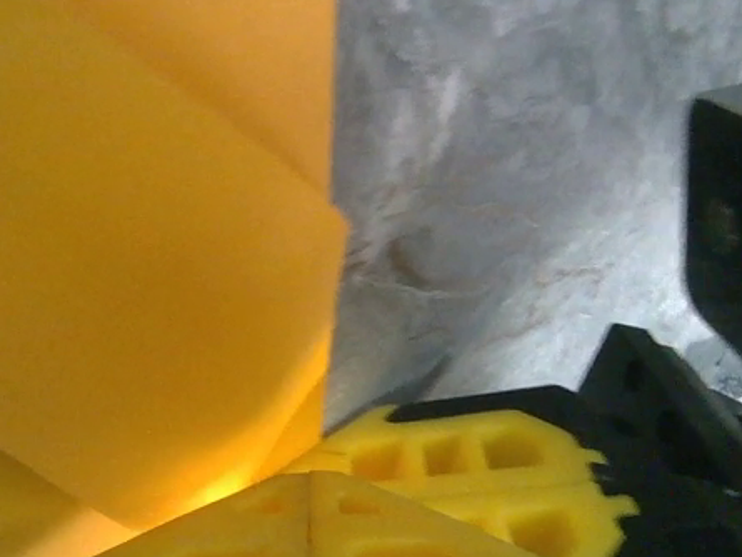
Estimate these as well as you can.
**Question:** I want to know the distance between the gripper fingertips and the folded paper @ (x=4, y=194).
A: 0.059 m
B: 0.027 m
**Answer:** A: 0.059 m

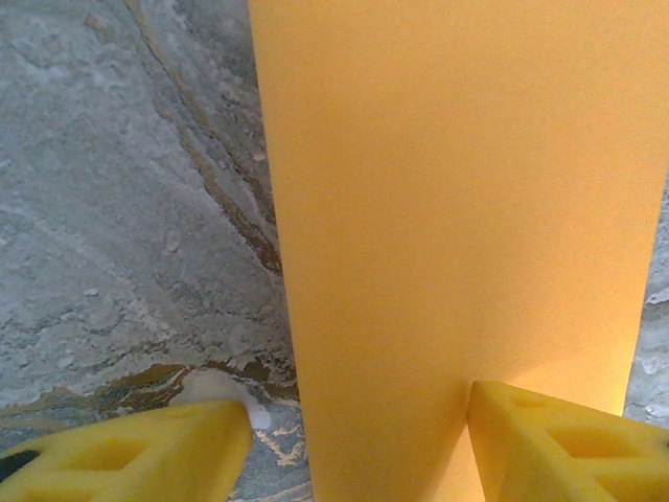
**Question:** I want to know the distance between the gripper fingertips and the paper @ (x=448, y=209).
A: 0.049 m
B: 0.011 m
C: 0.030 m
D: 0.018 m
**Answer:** A: 0.049 m

